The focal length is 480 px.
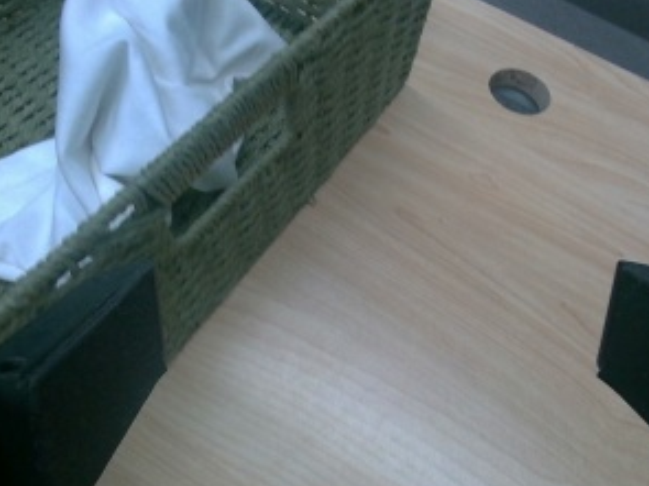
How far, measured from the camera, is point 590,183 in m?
0.333

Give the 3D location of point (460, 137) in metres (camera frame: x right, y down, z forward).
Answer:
(0.098, -0.076, 0.341)

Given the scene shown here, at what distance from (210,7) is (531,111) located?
9.76 inches

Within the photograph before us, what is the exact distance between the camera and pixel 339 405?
246 mm

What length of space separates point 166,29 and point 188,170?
12.0 cm

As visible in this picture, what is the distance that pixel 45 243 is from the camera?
0.259 meters

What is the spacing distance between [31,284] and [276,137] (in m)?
0.205

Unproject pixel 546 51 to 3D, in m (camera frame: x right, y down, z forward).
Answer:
(0.188, -0.162, 0.397)

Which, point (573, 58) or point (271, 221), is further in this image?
point (573, 58)

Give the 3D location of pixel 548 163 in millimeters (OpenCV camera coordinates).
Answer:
(161, -57, 338)

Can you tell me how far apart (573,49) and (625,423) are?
1.005ft

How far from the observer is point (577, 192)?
0.327 meters

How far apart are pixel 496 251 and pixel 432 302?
5.8 cm

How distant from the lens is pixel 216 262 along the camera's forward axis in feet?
0.766

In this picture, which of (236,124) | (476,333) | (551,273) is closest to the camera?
(236,124)

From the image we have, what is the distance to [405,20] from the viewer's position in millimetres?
284

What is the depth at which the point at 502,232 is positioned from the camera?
1.004 feet

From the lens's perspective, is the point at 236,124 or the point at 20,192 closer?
the point at 236,124

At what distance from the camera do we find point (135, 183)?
15.7 centimetres

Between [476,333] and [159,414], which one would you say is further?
[476,333]

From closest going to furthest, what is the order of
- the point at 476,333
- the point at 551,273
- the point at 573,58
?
1. the point at 476,333
2. the point at 551,273
3. the point at 573,58

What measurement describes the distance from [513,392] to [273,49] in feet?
0.827

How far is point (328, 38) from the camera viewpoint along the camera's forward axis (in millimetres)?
212
